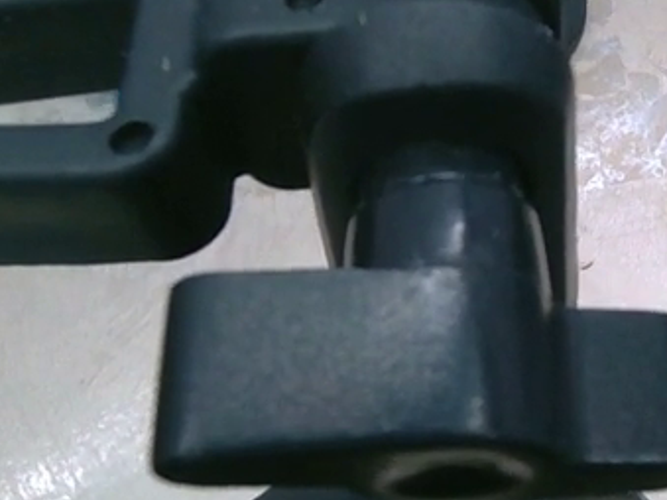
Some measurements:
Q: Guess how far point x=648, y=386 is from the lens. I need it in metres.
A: 0.06 m.
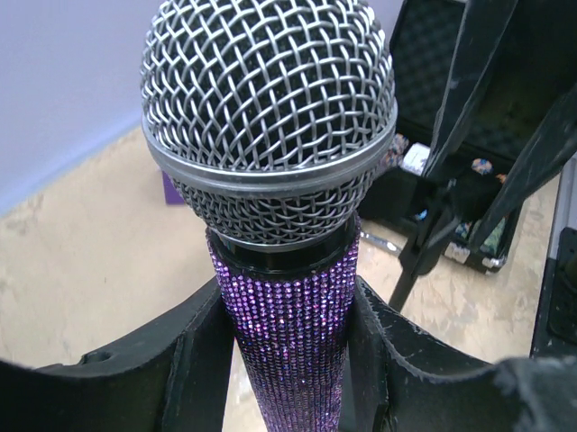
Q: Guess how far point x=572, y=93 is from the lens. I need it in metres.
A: 0.16 m.
